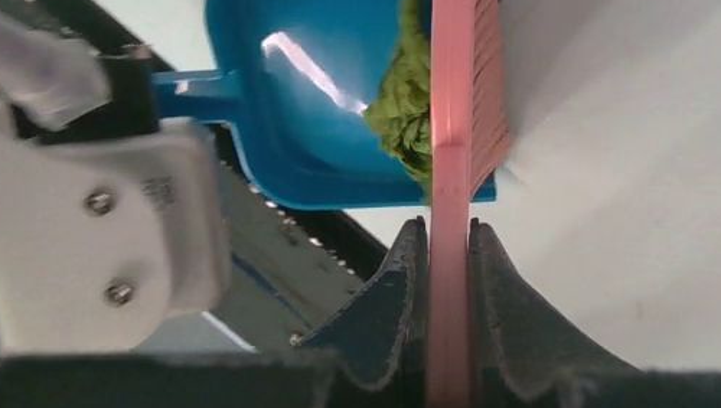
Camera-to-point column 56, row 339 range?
5.4in
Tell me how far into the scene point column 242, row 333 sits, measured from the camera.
17.6in
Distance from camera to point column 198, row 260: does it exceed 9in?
no
